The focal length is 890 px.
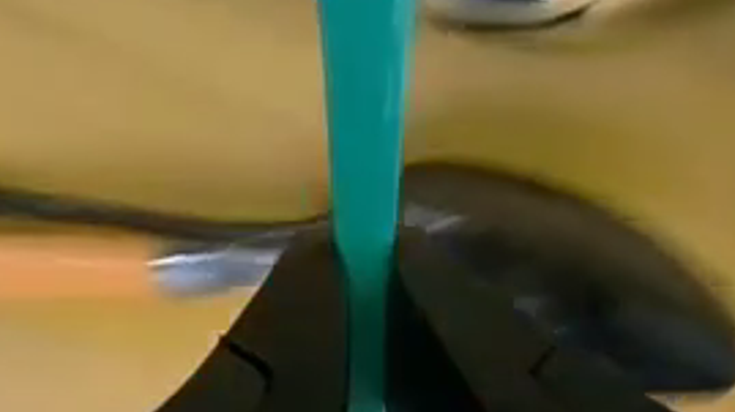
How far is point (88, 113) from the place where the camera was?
16.6 cm

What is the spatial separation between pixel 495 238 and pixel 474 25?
0.128 feet

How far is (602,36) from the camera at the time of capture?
147 millimetres

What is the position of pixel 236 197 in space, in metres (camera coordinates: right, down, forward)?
(-0.026, -0.002, 0.175)

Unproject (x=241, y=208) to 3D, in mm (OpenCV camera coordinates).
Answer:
(-26, 0, 177)

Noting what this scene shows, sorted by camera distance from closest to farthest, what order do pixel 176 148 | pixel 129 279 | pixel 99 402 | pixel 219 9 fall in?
pixel 219 9, pixel 176 148, pixel 129 279, pixel 99 402

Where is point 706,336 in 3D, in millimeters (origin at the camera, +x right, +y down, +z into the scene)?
(61, 23, 170)

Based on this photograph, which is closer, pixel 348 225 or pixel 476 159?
pixel 348 225

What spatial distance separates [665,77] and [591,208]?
2.9cm

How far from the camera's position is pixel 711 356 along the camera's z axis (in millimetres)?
170

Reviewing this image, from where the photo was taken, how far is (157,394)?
0.718 ft

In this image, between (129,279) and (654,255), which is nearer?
(654,255)

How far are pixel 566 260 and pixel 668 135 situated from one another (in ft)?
0.093

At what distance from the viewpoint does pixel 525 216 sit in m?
0.164

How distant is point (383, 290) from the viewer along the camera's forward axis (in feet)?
0.302

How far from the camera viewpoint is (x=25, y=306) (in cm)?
20.4

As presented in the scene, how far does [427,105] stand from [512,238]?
28 mm

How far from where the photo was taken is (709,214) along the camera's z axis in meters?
0.170

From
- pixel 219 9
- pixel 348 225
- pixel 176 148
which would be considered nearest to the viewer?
pixel 348 225

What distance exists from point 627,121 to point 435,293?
85mm

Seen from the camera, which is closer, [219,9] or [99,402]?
[219,9]

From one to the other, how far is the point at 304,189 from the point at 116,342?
0.069 m

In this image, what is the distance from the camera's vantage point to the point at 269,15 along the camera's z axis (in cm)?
14.9
